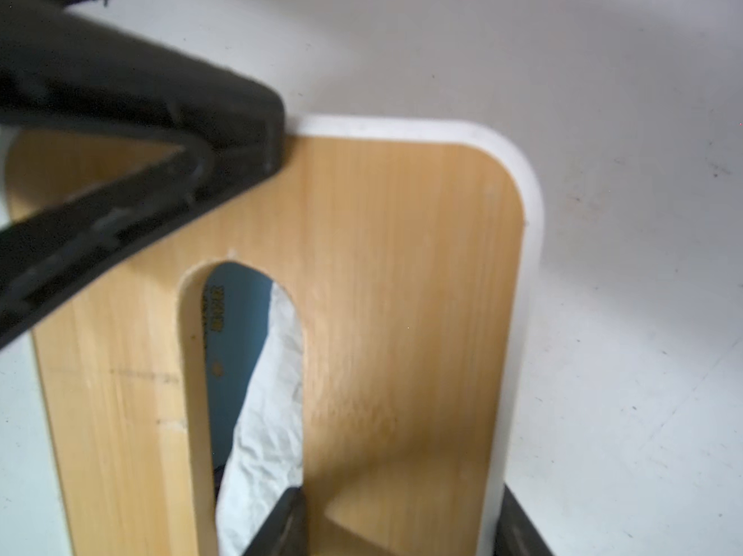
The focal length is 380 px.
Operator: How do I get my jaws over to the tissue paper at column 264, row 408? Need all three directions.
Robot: 37 mm to the left, 12 mm up, 20 mm forward
